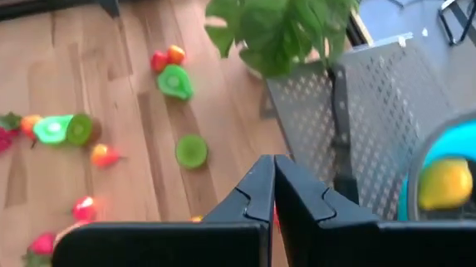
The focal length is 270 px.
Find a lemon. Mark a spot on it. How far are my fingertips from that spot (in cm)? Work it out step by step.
Where the fingertips would meet: at (277, 163), depth: about 10.9 cm
Lemon: at (444, 183), depth: about 25.3 cm
Forward = object depth - fingertip depth = 25.3 - 10.9 = 14.4 cm
Right of the fingertips: about 17.3 cm
Down from the fingertips: about 4.4 cm
Total distance = sqrt(forward^2 + right^2 + down^2) = sqrt(14.4^2 + 17.3^2 + 4.4^2) = 22.9 cm
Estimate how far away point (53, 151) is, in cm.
42.0
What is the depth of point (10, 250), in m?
0.370
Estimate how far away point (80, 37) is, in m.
0.494
